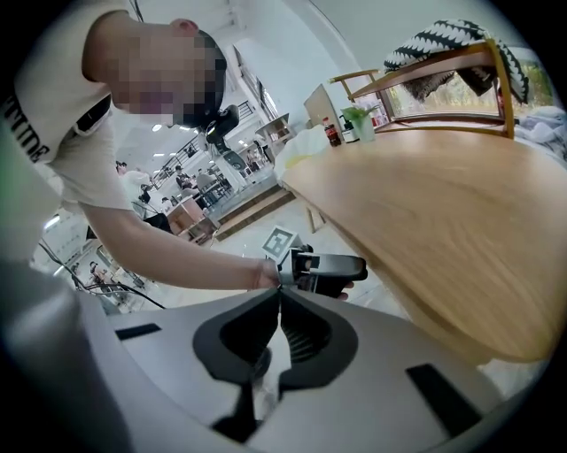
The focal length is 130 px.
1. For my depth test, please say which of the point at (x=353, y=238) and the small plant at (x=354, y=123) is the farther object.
the small plant at (x=354, y=123)
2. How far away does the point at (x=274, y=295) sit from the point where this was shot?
about 9.3 centimetres
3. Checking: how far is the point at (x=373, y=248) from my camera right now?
about 11.5 centimetres
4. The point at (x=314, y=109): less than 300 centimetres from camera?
yes
